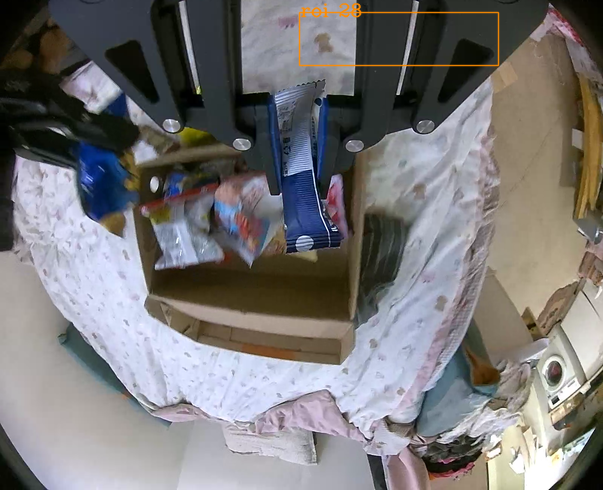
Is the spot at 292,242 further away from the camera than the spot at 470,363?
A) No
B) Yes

A

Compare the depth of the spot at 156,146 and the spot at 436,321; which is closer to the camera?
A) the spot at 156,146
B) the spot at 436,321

A

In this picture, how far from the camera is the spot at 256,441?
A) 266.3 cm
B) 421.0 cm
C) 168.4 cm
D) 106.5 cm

D

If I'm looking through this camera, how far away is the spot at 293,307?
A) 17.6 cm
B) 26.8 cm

B

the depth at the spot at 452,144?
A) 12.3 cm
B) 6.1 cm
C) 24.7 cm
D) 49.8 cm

C

